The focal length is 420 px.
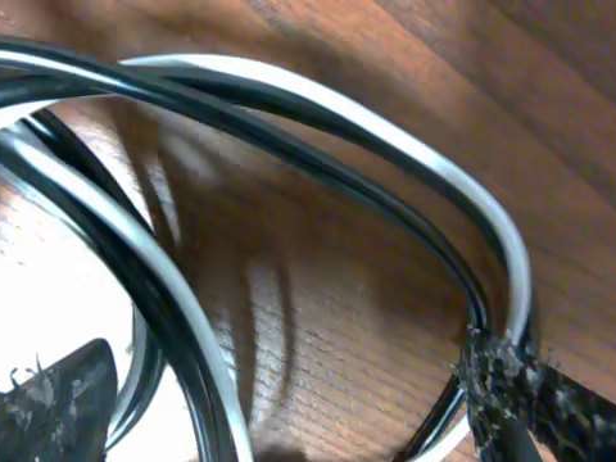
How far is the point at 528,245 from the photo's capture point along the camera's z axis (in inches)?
3.96

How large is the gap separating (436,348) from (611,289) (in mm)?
43

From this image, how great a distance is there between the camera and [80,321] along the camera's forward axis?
100mm

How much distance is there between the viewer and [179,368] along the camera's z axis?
9.7 cm

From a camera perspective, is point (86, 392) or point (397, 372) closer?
point (86, 392)

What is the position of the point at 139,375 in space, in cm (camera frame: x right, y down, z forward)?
(-4.2, 3.6, 10.1)

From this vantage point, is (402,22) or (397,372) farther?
(397,372)

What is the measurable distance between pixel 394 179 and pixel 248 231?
0.116 ft

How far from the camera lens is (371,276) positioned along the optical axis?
101 mm

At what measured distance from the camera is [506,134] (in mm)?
94

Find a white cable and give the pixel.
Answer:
[384, 122]

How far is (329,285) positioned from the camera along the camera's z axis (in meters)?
0.101

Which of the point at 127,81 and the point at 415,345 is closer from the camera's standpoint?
the point at 127,81

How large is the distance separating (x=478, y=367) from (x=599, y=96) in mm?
63

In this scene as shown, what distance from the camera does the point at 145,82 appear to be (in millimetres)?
82

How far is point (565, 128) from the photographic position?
94mm

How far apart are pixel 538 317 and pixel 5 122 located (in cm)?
12.9

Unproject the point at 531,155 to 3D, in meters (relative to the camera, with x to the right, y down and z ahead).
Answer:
(0.049, -0.017, 0.095)
